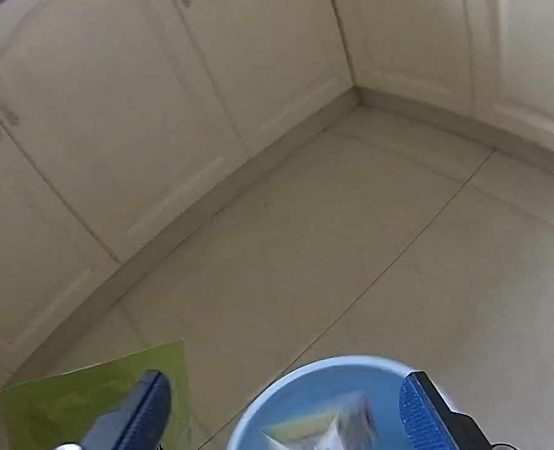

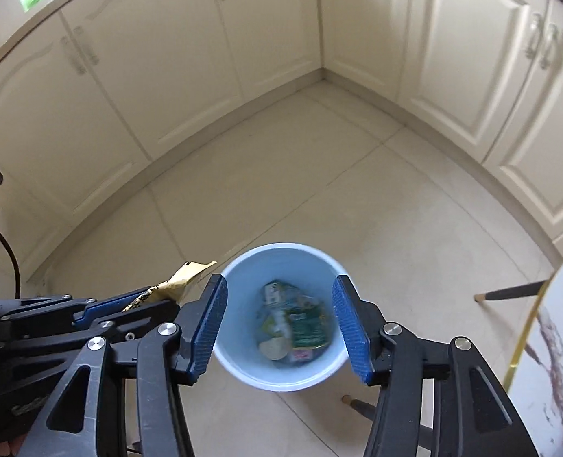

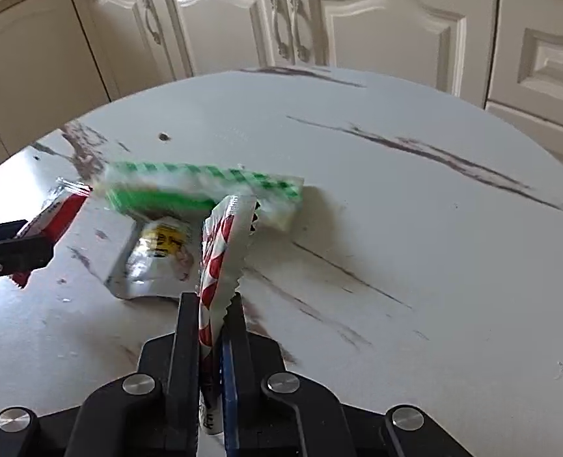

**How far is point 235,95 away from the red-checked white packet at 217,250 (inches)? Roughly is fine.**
12 inches

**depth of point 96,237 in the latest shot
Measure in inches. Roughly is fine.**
10 inches

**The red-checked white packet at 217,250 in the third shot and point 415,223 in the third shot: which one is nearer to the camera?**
the red-checked white packet at 217,250 in the third shot

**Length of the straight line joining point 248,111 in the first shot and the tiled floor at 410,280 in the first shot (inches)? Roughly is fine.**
24 inches

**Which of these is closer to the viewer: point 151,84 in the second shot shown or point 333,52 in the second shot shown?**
point 151,84 in the second shot shown

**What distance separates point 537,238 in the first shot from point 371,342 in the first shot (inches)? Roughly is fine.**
17 inches

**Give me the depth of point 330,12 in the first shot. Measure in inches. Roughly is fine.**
40 inches

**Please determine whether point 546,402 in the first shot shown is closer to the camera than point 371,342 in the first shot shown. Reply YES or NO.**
YES

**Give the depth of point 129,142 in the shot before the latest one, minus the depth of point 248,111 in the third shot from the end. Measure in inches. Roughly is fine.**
-11 inches

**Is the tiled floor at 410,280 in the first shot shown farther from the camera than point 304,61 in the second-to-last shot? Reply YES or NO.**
NO

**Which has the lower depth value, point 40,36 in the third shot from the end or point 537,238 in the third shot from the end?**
point 40,36 in the third shot from the end

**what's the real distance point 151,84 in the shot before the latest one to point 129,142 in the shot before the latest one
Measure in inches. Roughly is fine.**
9 inches

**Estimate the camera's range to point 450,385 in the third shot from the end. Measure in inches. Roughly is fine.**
23 inches

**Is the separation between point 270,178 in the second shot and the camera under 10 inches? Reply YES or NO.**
NO

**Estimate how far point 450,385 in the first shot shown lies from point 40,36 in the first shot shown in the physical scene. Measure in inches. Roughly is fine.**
40 inches

